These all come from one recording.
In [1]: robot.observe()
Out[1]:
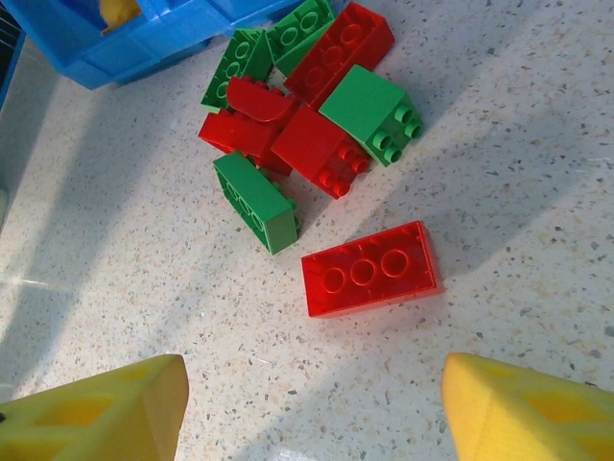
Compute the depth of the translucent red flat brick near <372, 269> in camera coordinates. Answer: It's about 181 mm away.
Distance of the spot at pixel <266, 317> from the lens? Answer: The spot at pixel <266, 317> sits about 228 mm away.
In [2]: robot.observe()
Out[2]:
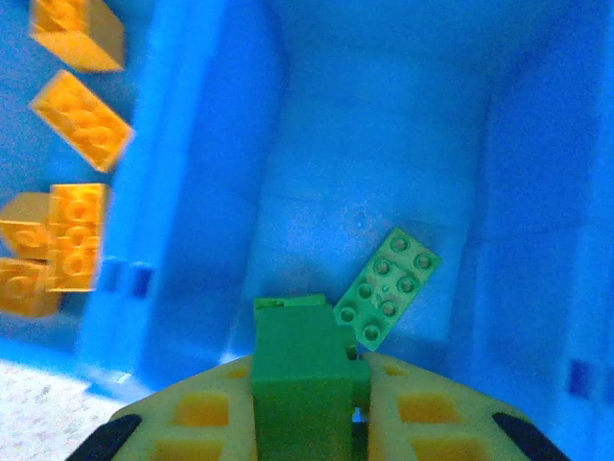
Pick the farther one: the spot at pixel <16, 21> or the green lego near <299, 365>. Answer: The spot at pixel <16, 21>.
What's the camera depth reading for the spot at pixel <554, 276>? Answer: The spot at pixel <554, 276> sits about 129 mm away.
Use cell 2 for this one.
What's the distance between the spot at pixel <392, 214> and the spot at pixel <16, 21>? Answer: Around 245 mm.
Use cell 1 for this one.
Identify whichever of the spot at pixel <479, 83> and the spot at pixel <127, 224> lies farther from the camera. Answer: Looks like the spot at pixel <127, 224>.
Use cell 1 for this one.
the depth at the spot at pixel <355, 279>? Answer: It's roughly 180 mm from the lens.
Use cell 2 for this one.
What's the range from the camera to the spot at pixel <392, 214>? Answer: 226 mm.
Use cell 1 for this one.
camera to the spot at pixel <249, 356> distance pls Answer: It's about 227 mm away.
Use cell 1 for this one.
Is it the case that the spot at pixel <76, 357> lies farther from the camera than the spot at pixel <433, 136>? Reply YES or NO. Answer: YES.
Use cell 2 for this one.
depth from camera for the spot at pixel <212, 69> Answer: Estimated at 138 mm.
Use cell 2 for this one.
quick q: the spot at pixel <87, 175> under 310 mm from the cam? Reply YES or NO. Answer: YES.
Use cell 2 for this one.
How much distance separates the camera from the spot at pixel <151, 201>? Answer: Close to 128 mm.
